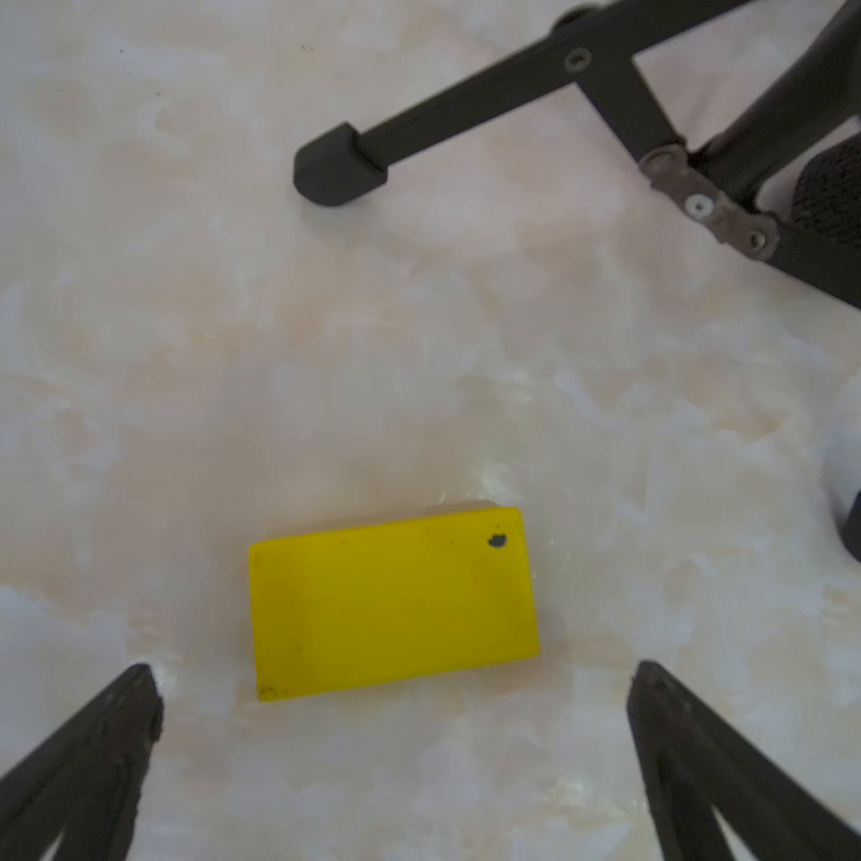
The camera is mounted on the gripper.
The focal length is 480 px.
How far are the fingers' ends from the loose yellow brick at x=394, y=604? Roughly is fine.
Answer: 16 millimeters.
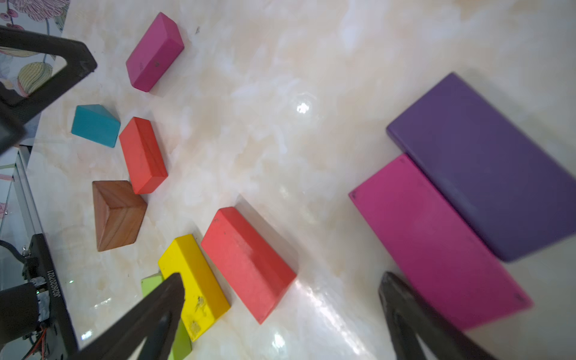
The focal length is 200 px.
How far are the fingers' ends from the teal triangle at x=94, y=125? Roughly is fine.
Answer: 251 millimeters.
